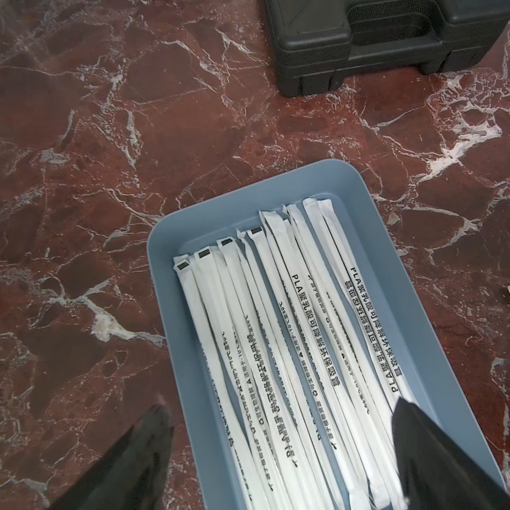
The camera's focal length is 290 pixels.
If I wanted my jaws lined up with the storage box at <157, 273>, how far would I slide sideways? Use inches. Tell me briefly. Maybe 3.9 inches to the left.
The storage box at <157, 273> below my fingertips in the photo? No.
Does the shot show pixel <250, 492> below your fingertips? Yes.
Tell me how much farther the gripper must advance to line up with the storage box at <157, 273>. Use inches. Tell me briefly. 5.3 inches from the fingertips.
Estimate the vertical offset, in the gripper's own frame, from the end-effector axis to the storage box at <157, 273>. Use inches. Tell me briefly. You'd move 1.1 inches down.
